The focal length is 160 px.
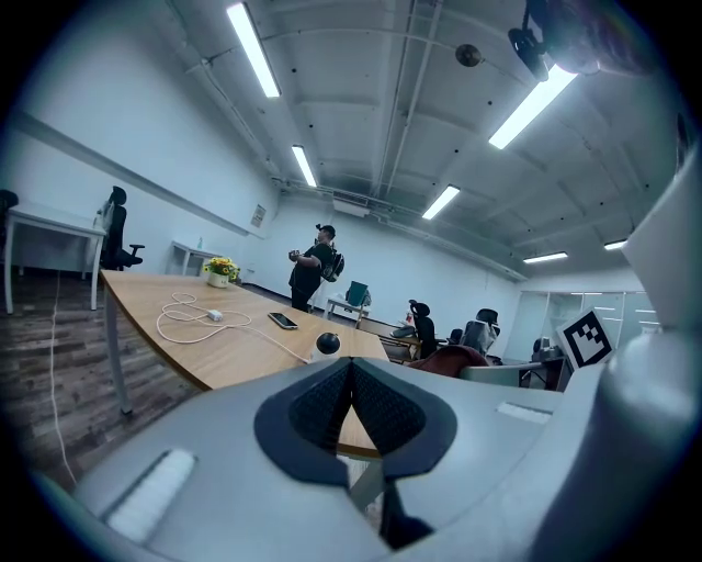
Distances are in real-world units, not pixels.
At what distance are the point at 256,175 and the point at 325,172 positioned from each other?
1650 millimetres

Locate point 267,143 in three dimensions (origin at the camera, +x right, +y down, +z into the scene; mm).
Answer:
(-1658, -2686, 2576)

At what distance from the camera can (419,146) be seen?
2.343m

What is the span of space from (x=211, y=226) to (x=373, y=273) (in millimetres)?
3795

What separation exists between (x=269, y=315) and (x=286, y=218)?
445.6cm

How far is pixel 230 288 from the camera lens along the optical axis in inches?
36.16

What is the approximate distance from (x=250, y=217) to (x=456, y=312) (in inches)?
233.89

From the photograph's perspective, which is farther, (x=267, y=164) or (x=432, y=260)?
(x=432, y=260)

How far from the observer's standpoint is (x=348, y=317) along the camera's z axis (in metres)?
4.188

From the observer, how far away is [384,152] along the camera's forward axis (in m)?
2.484

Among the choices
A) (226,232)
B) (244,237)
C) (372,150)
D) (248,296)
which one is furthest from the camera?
(244,237)

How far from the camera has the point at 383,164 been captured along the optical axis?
110.23 inches

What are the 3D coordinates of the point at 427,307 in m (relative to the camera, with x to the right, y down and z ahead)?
(0.772, 0.308, 1.554)

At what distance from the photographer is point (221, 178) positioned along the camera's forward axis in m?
2.320

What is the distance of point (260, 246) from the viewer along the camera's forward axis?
4.413 meters

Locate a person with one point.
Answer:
(315,268)

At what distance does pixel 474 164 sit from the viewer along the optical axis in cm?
221.0

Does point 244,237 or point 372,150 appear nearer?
point 372,150
